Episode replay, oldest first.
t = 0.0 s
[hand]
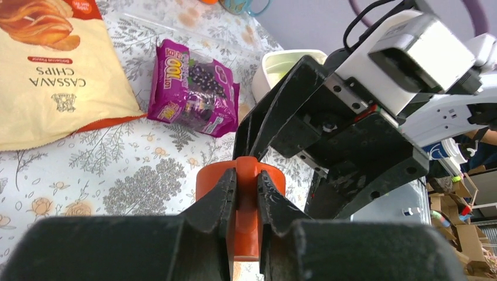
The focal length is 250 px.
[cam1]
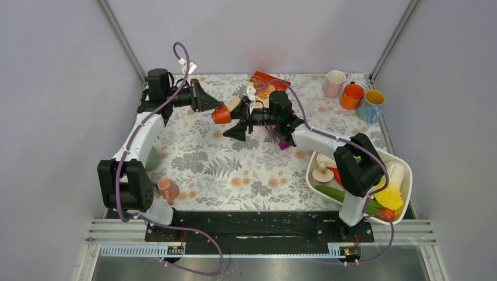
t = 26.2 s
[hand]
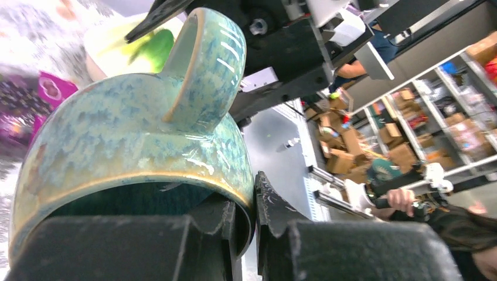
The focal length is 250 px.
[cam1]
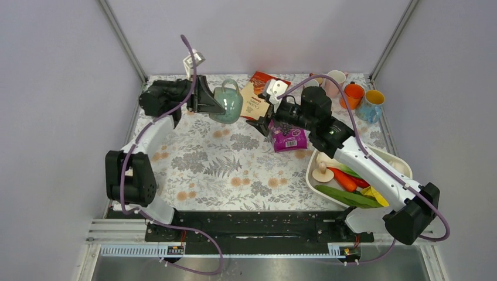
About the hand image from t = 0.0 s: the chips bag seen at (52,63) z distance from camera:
0.34 metres
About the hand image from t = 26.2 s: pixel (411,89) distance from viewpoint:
3.79 metres
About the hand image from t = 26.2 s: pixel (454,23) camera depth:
3.54 metres
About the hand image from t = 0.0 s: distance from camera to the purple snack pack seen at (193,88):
0.41 metres
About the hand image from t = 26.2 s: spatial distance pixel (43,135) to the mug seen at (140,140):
0.04 metres
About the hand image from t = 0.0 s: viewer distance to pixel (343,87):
0.18 metres
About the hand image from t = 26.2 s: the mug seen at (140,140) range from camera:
0.09 metres
